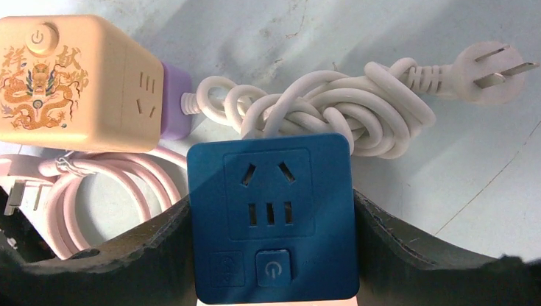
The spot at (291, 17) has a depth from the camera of 21.0 centimeters.
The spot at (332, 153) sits 10.9 centimeters from the camera.
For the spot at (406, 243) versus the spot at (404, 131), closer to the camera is the spot at (406, 243).
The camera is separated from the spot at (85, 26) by 13.5 centimeters.
